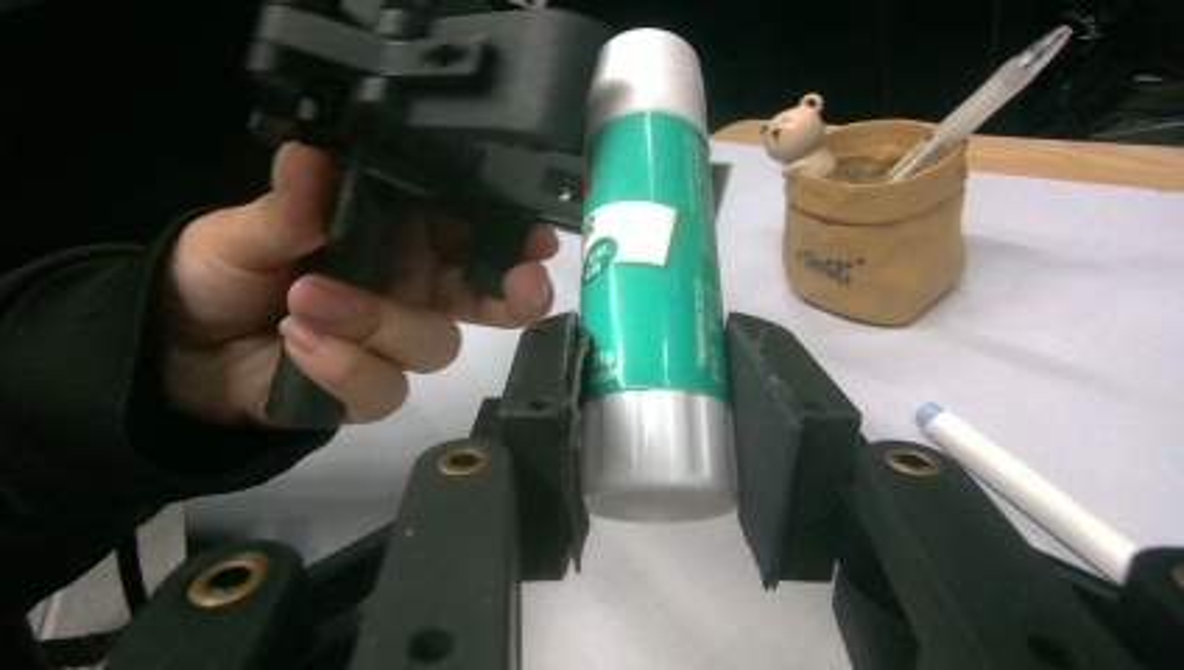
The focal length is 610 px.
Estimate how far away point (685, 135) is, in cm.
10.1
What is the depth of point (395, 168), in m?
0.17
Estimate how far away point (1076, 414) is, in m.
0.22
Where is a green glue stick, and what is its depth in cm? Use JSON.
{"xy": [649, 266], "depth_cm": 8.7}
